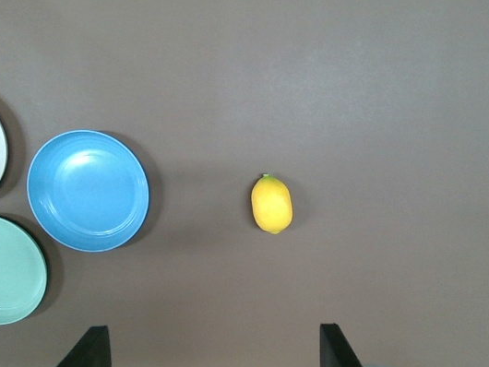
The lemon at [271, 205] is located 37.1 cm from the end effector's fingertips.
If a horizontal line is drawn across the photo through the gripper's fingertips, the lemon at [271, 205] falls above it.
